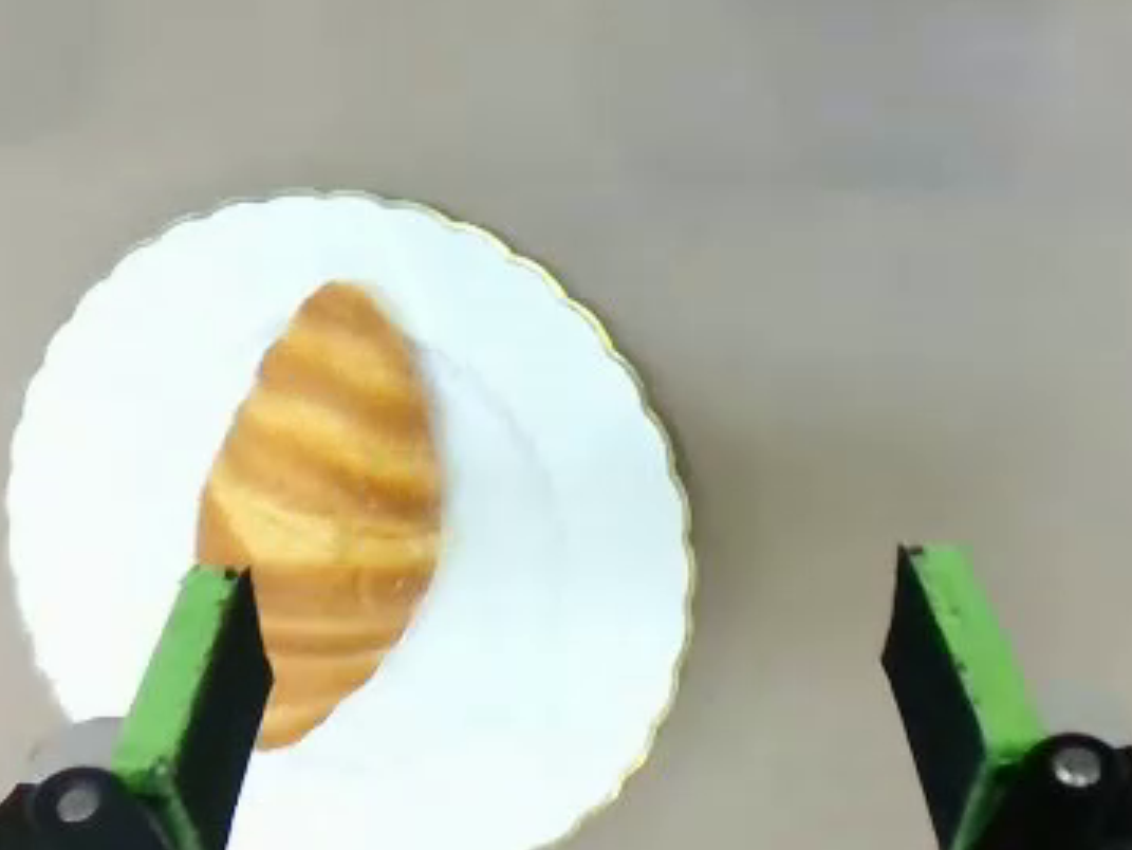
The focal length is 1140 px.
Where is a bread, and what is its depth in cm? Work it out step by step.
Location: (321, 496)
Edges: (214, 470), (433, 579)
Apparent size = sqrt((433 - 214)**2 + (579 - 470)**2) = 245 px
Physical size ~ 6.9 cm
Distance = focal length * physical size / apparent size = 1140 * 6.9 / 245 = 32.1 cm
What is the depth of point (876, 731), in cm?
31.7
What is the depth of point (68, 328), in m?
0.343
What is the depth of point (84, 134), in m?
0.357
